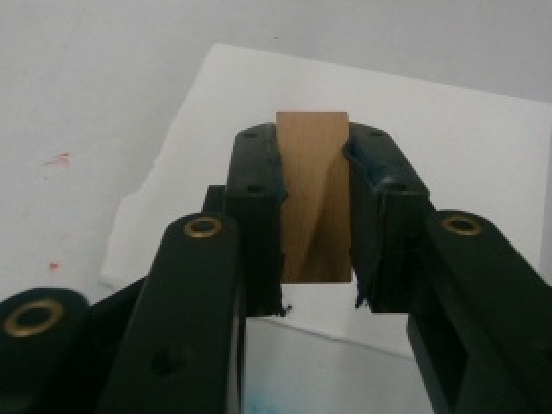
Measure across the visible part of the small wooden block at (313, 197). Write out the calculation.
Actual size ≈ 3.9 cm
Edge pixels: (313, 112), (313, 283)
Size in pixels = 283 - 112 = 171 px
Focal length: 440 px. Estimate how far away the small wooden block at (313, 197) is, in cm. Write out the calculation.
Depth = focal length · actual size / size in pixels = 440 · 3.9 / 171 = 10.0 cm
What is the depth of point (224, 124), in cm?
18.0
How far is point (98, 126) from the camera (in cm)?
18.3
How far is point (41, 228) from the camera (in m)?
0.173
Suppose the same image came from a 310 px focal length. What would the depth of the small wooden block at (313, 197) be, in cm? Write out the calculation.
Depth = focal length · actual size / size in pixels = 310 · 3.9 / 171 = 7.1 cm
